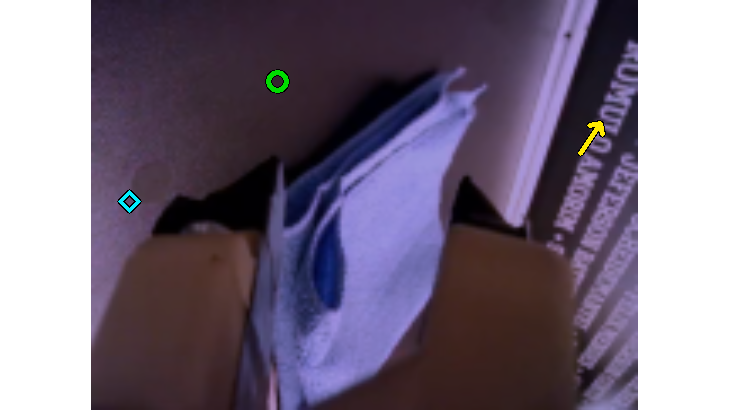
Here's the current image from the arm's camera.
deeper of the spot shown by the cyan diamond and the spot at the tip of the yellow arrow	the spot at the tip of the yellow arrow
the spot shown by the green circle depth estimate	149 mm
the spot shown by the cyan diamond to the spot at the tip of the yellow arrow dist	575 mm
